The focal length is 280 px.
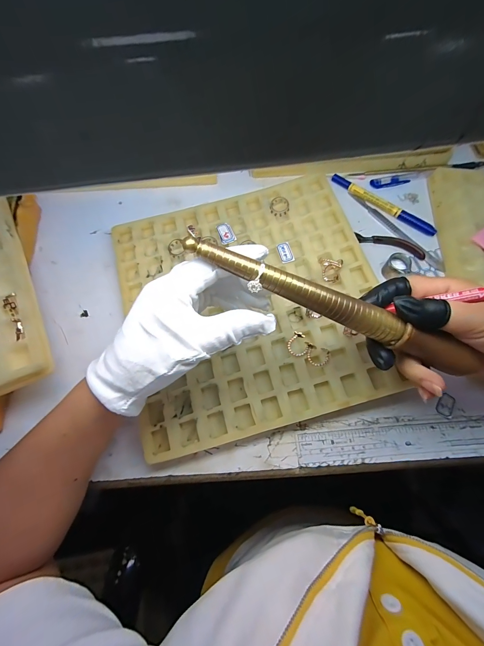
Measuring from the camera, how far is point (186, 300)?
185 millimetres

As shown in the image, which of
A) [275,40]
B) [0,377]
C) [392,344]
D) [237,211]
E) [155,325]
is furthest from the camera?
[275,40]

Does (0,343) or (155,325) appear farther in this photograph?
(0,343)

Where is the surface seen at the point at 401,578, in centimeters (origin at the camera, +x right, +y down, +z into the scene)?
(11.9, 19.1, 21.0)

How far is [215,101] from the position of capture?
1.451ft

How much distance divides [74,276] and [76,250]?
1.35 inches

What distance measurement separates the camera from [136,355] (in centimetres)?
18.0

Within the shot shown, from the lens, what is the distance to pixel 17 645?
157 millimetres

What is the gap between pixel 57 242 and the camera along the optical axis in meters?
0.336

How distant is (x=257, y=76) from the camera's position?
16.36 inches

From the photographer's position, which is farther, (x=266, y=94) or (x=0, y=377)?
(x=266, y=94)

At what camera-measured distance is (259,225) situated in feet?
1.077

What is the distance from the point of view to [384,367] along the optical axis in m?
0.206

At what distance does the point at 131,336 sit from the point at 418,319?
192 mm

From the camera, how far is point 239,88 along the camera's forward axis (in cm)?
42.9

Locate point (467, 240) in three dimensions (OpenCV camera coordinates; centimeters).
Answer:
(25.2, -9.3, 31.5)

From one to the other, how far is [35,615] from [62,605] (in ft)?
0.049

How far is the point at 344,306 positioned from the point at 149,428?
198 millimetres

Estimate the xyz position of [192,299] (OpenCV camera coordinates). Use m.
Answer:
(-0.034, -0.016, 0.191)

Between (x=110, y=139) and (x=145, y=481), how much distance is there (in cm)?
48.1

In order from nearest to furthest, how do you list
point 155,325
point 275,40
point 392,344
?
point 155,325, point 392,344, point 275,40

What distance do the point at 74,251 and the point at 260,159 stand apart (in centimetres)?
32.7

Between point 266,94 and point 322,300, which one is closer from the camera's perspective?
point 322,300
